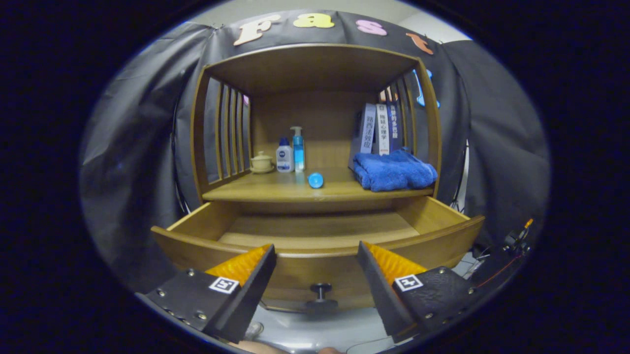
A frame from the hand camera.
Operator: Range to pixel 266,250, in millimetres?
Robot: 126
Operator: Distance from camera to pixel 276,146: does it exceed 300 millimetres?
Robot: yes
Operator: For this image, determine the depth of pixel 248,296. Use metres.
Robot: 0.063
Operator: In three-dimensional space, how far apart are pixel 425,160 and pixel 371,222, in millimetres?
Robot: 532
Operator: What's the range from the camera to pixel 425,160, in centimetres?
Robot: 67.1
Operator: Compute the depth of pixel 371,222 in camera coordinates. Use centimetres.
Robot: 40.6
